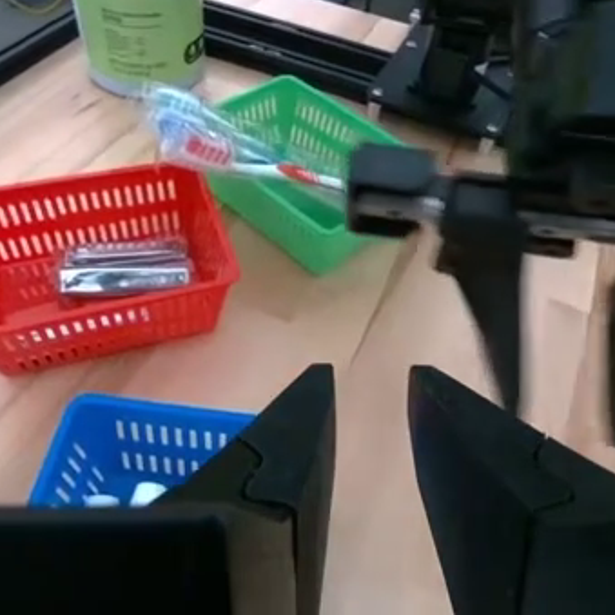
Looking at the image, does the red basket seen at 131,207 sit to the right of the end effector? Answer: no
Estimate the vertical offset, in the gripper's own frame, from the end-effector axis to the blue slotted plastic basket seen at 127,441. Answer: In the gripper's own frame, the vertical correction needed to align with the blue slotted plastic basket seen at 127,441 is 4.3 in down.
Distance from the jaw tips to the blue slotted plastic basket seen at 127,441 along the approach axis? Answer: The blue slotted plastic basket seen at 127,441 is 5.7 in ahead.
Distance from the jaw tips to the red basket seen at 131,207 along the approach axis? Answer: About 11.4 in.
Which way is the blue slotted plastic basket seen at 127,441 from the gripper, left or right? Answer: From what I can see, left.
